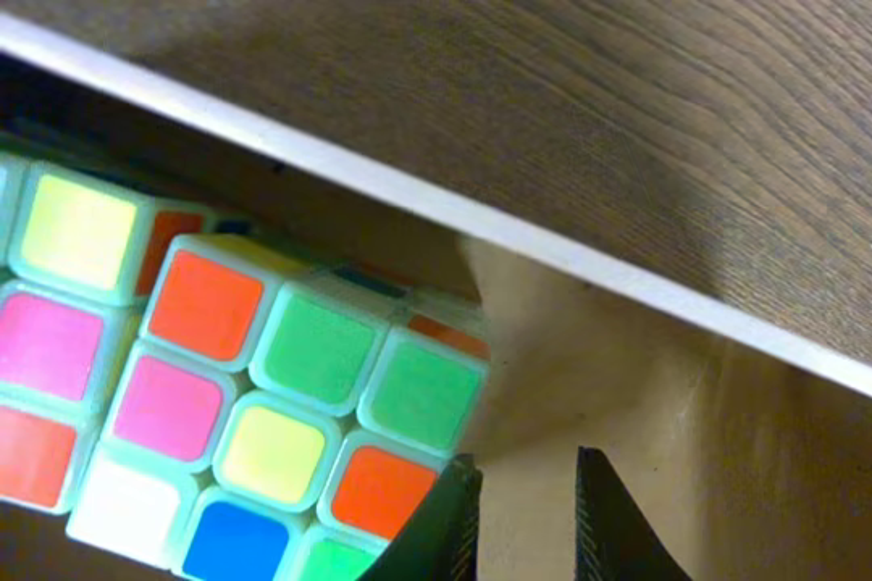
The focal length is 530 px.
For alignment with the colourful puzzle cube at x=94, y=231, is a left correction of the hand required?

Yes.

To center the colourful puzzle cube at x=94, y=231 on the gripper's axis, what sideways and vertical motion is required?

8.4 centimetres left; 3.8 centimetres up.

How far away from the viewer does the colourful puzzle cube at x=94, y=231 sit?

10.4 centimetres.

